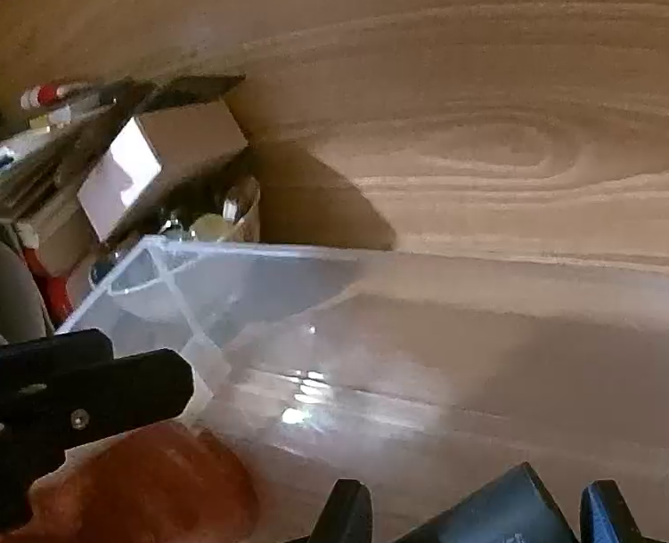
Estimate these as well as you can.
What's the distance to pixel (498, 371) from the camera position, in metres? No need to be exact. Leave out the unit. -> 0.18
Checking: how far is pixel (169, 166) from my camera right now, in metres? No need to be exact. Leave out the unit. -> 0.26
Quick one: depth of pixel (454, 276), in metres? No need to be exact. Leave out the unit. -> 0.16
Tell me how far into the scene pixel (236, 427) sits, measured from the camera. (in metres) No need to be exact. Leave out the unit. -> 0.24
